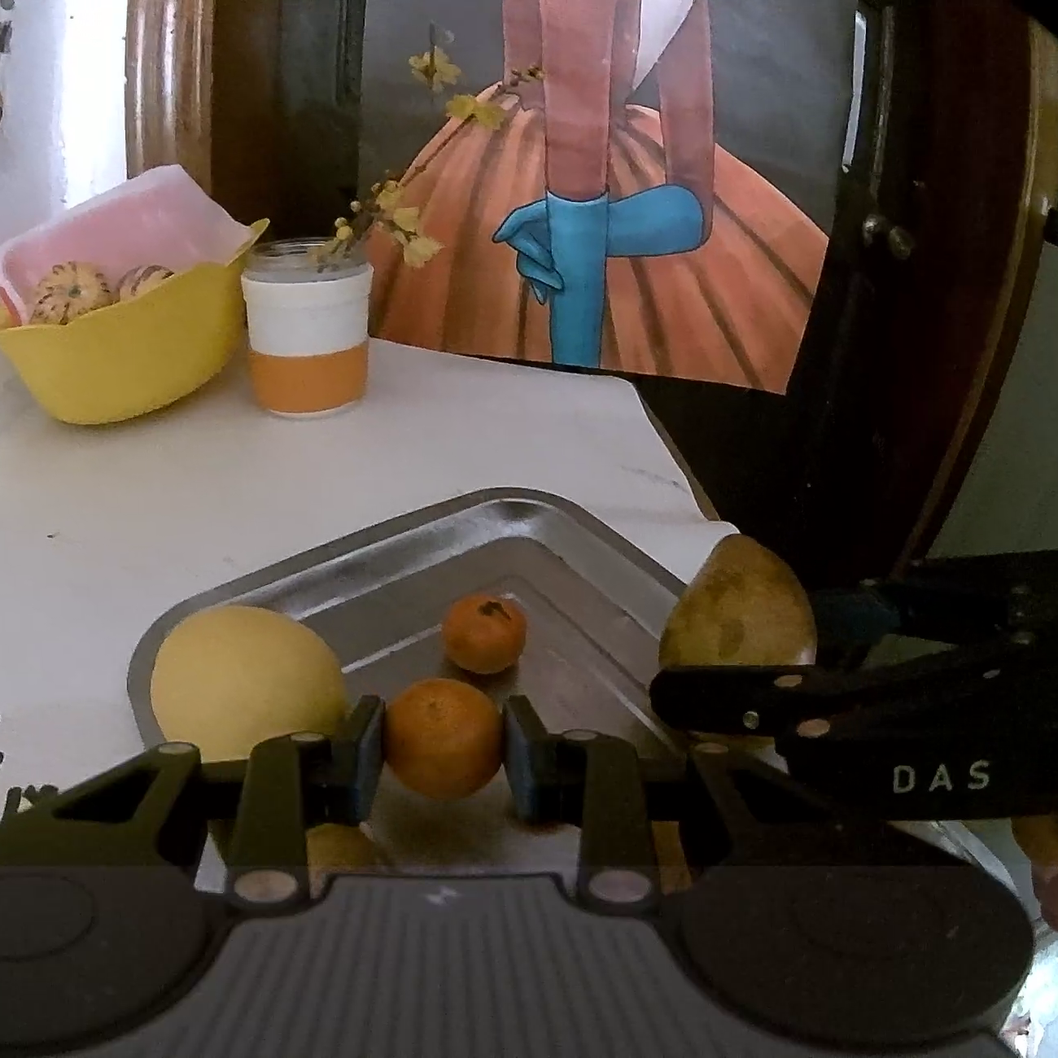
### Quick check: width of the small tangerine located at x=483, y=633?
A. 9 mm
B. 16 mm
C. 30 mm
C. 30 mm

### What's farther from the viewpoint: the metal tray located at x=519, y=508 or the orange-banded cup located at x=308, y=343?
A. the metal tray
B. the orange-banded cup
B. the orange-banded cup

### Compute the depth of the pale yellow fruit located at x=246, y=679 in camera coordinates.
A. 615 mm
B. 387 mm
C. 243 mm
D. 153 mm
D. 153 mm

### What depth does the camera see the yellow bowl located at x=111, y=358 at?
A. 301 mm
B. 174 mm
A. 301 mm

